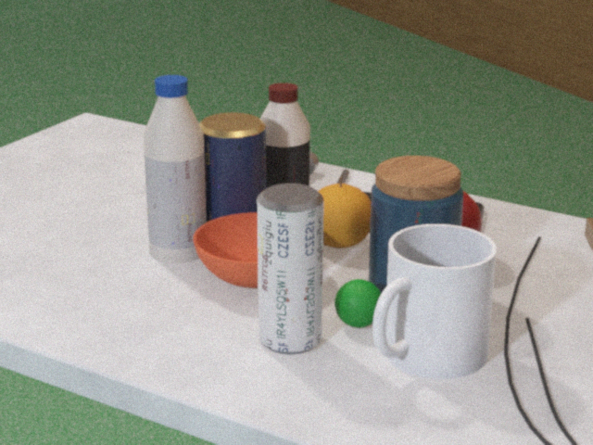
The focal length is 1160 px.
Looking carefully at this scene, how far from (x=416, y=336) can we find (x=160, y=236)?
30.6 cm

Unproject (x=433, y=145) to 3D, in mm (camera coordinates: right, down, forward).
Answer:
(443, -251, 3759)

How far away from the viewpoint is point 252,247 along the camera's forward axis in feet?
3.682

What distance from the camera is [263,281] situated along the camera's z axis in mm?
939

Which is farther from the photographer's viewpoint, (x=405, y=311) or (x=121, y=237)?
(x=121, y=237)

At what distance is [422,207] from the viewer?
989 millimetres

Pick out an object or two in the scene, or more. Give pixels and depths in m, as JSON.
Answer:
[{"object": "bottle", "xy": [173, 173], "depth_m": 1.079}, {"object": "mug", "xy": [436, 301], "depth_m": 0.897}]

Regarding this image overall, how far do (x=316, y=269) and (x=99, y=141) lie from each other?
58.0 centimetres

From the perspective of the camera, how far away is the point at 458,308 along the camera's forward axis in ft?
2.950

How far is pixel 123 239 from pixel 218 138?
0.506ft

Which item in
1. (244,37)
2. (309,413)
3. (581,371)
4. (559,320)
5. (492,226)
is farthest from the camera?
(244,37)

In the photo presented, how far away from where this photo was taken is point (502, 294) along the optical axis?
1.059m

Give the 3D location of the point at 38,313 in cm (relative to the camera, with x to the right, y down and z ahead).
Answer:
(-22.7, 8.0, 102.2)

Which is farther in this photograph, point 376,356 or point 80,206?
point 80,206

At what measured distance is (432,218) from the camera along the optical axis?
3.258ft

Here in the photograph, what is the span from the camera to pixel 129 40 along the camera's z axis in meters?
4.949

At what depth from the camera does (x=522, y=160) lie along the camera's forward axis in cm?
363.0

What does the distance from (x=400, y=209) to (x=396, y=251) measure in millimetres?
88
